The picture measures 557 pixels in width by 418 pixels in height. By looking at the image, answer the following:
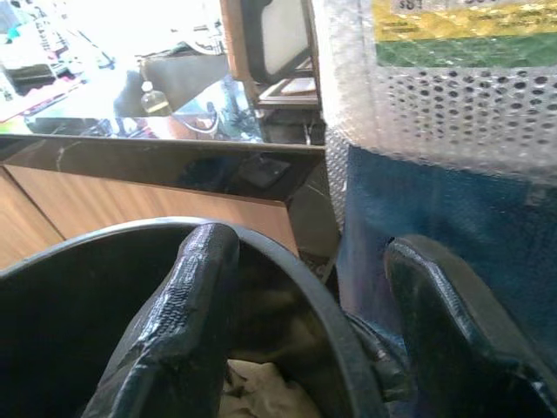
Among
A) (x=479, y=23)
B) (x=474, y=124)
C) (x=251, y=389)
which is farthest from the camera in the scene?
(x=251, y=389)

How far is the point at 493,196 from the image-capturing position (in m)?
0.205

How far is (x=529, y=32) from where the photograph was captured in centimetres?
14.9

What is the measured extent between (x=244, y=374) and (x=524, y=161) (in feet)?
0.764

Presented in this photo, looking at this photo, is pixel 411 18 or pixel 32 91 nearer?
pixel 411 18

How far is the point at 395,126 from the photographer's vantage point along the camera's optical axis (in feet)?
0.722

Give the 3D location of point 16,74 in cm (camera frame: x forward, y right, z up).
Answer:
(119.6, -90.9, 45.4)

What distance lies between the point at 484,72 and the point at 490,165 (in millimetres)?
57

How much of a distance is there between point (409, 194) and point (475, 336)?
0.212m

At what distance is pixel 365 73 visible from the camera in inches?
8.15

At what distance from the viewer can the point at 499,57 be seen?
160 mm

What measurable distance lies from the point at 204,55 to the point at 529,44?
0.944 m

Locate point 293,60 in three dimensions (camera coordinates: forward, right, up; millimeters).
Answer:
(426, 14, 178)

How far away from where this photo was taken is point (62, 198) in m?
0.928

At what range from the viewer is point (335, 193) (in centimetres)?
40.1

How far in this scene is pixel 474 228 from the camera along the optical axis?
0.224 m

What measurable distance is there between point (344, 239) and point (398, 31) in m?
0.261

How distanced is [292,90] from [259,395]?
39.5 cm

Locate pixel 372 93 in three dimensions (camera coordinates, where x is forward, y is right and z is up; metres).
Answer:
(0.214, 0.054, 0.069)

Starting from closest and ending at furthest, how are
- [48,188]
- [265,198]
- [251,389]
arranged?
1. [251,389]
2. [265,198]
3. [48,188]

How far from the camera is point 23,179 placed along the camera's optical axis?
0.981 metres

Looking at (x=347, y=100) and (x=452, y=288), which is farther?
(x=347, y=100)

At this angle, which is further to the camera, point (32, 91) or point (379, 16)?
point (32, 91)
